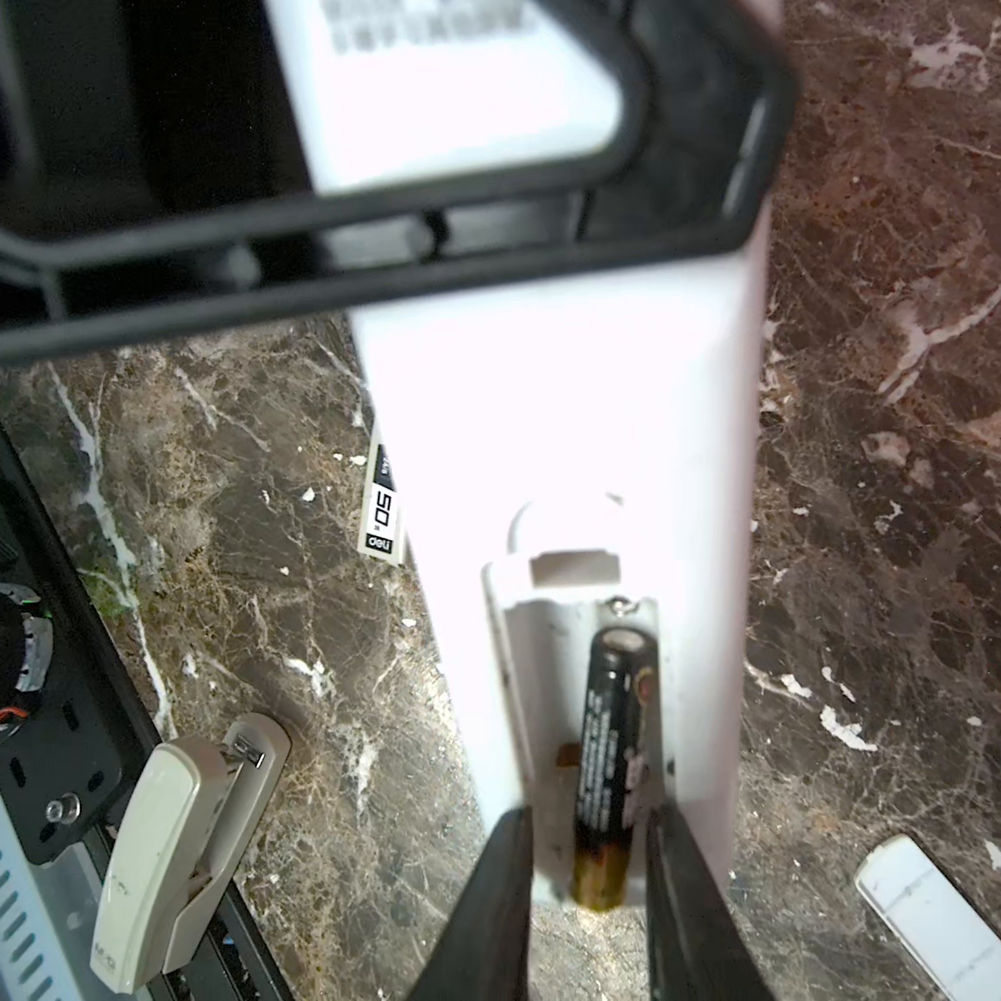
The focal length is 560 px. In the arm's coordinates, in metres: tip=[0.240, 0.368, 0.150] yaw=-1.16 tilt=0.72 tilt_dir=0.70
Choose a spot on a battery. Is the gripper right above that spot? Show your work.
Battery: pixel (622, 665)
Going straight down, the gripper lands at: (579, 839)
Error right in the image ≈ 0.011 m
Error up in the image ≈ 0.027 m
Image right, in the arm's axes = (cos(yaw), sin(yaw)) = (cos(-1.16), sin(-1.16)) = (0.399, -0.917)
Image up, in the arm's axes = (-sin(yaw), cos(yaw)) = (0.917, 0.399)
Move = error right * image right + error up * image up = 0.011 * (0.399, -0.917) + 0.027 * (0.917, 0.399) = (0.029, 0.001) m
Goal = tip + move = (0.240, 0.368) + (0.029, 0.001) = (0.269, 0.369) m
Length of the move = sqrt(0.029^2 + 0.001^2) = 0.029 m
Lined up (within 0.02 m)? 0.029 >= 0.02, so no
